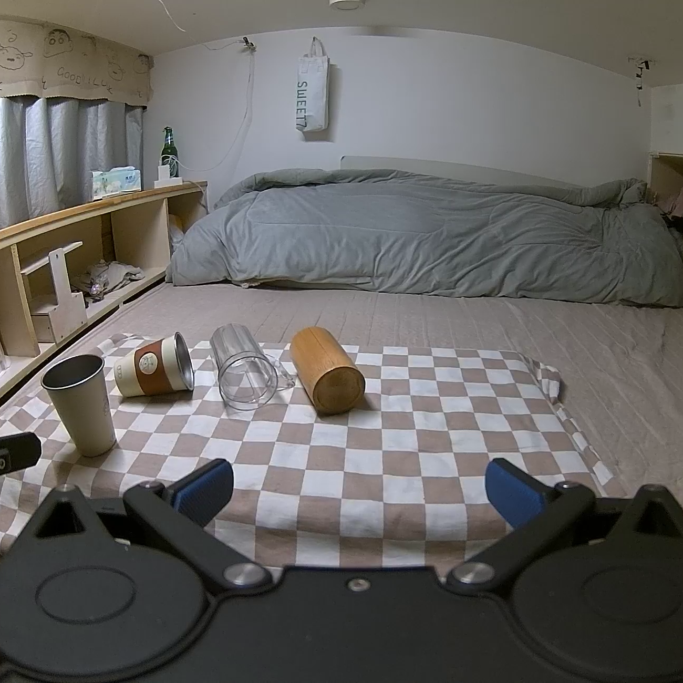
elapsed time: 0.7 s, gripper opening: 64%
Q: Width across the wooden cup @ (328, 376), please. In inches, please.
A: I'd estimate 2.8 in.
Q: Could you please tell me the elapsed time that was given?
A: The elapsed time given is 0.7 s.
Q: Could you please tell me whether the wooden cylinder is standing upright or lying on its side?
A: Lying on its side
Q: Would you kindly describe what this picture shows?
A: A black gripper faces a checked cloth holding several cups and a wooden cylinder, with a grey quilt, low wooden shelves and a hanging bag behind.
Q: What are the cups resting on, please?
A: A brown and white checked cloth
